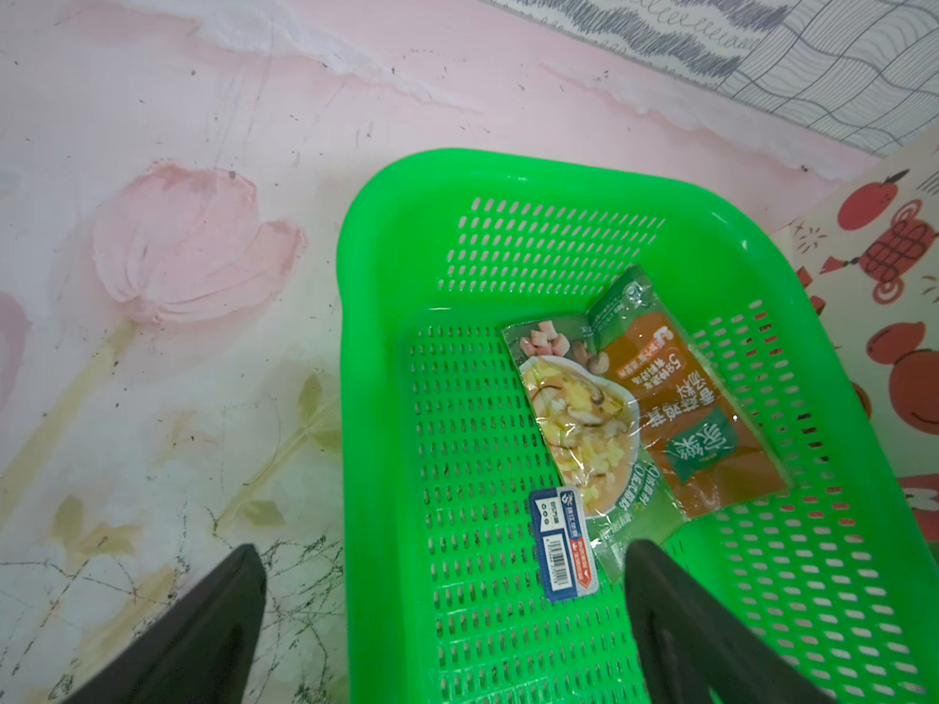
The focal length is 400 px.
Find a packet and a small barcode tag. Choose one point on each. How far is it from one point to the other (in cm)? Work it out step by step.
Packet: pixel (656, 447), depth ≈ 25.5 cm
Small barcode tag: pixel (553, 542), depth ≈ 23.2 cm
Gap across the image ≈ 8.5 cm
Depth gap = 25.5 - 23.2 = 2.3 cm
Distance = √(gap across the image² + depth gap²) = √(8.5² + 2.3²) = 8.8 cm
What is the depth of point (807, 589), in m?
0.216
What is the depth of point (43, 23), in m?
0.263
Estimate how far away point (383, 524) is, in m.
0.129
